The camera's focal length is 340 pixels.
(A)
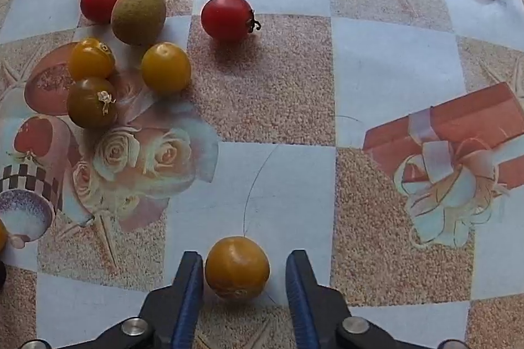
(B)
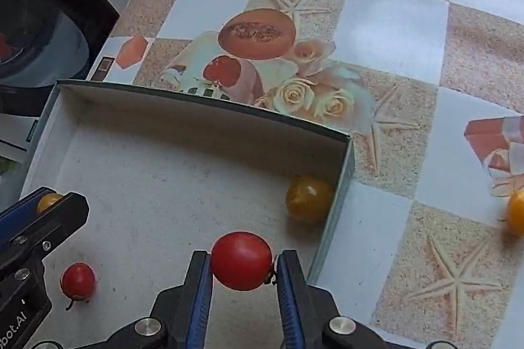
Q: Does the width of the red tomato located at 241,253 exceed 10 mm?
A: Yes
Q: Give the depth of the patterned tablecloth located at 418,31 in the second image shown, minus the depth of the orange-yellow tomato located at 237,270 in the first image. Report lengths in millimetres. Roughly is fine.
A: 55 mm
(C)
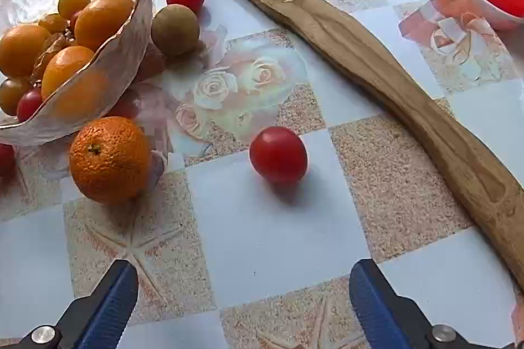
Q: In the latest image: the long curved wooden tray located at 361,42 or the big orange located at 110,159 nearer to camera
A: The big orange
